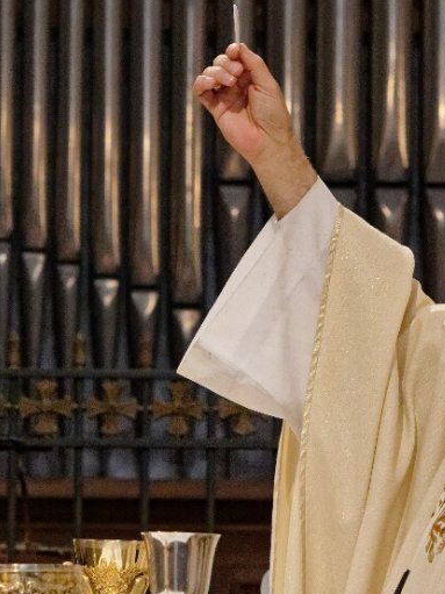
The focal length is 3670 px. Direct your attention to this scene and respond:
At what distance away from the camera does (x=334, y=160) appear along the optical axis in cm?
1038

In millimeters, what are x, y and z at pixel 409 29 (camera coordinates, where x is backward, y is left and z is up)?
(-10532, -538, 769)

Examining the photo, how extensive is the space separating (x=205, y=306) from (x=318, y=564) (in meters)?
5.34

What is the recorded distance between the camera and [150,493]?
1018 centimetres

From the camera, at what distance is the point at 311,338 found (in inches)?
205

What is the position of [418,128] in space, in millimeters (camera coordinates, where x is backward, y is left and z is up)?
(-10611, -569, 488)

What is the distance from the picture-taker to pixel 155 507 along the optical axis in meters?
10.4

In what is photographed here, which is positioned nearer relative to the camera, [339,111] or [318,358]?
[318,358]

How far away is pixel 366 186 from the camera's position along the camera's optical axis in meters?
10.6

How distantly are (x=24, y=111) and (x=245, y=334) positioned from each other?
526 cm

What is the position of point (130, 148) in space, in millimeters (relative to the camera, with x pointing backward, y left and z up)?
(-10430, 261, 423)

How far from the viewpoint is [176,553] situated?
12.5 feet

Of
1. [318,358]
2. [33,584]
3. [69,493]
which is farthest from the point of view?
[69,493]

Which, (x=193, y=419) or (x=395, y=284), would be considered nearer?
(x=395, y=284)

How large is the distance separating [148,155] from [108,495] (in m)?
0.97

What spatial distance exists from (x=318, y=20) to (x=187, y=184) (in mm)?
638

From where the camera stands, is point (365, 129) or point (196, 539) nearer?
point (196, 539)

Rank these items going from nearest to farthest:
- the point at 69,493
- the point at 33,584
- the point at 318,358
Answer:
the point at 33,584
the point at 318,358
the point at 69,493

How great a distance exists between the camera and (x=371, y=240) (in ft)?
17.3

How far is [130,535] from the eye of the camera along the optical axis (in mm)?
10447

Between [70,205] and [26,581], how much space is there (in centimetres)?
660

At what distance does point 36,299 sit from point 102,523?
2.25 ft

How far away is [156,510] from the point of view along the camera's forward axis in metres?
10.4
